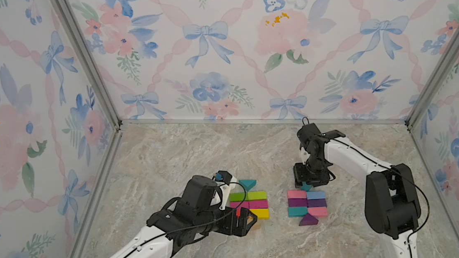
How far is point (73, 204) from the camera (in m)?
0.972
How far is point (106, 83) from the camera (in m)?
1.120
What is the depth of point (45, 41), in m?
0.863
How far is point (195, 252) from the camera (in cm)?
90.5
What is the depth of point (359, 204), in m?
1.006
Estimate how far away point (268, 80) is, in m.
1.126
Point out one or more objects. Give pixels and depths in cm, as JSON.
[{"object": "lime green block", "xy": [253, 195], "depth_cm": 101.5}, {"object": "teal rectangular block", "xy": [293, 211], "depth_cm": 98.6}, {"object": "purple block", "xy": [293, 202], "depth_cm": 99.8}]
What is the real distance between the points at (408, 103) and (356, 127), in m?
0.217
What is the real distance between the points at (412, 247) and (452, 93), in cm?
66.3
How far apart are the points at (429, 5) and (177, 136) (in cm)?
92.7
